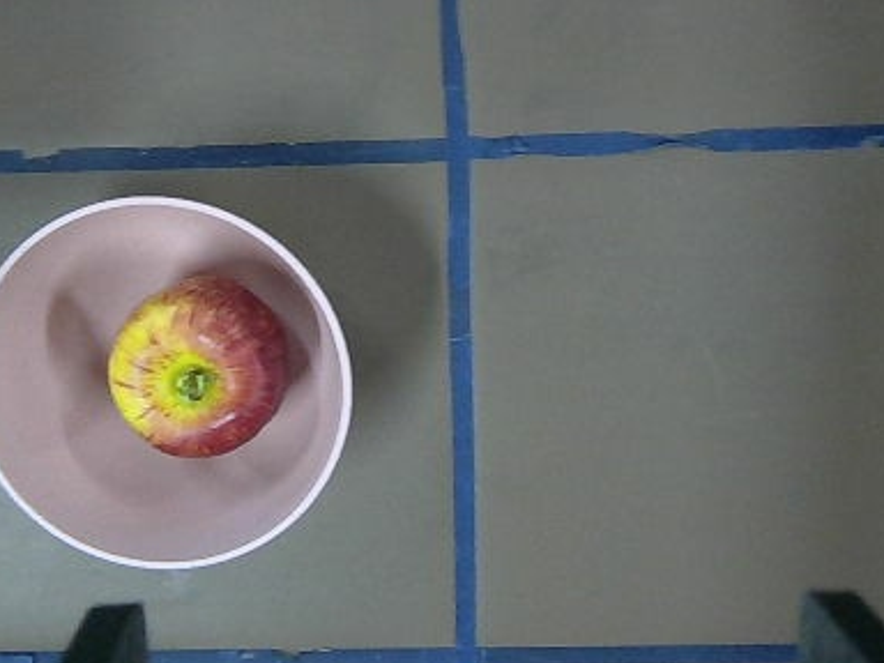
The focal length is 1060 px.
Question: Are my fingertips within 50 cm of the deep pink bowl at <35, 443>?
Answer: yes

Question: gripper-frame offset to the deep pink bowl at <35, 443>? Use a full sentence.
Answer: The gripper should go 15.8 cm to the left, 5.2 cm down and 27.5 cm forward.

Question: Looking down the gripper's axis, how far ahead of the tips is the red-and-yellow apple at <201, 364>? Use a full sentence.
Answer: The approach depth from the fingertips to the red-and-yellow apple at <201, 364> is about 25.7 cm.

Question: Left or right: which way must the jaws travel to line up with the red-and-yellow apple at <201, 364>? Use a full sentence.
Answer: Relative to the gripper, the red-and-yellow apple at <201, 364> is on the left.

